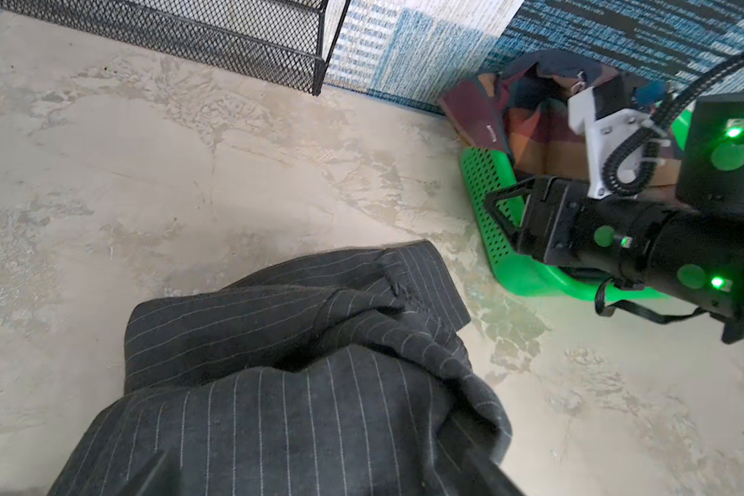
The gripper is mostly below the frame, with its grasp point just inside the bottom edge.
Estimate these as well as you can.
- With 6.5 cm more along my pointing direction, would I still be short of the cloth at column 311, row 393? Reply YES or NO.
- YES
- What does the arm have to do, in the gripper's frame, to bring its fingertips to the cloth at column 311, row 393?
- left by 0.2 cm, then down by 5.8 cm, then forward by 8.1 cm
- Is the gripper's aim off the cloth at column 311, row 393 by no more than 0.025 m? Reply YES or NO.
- NO
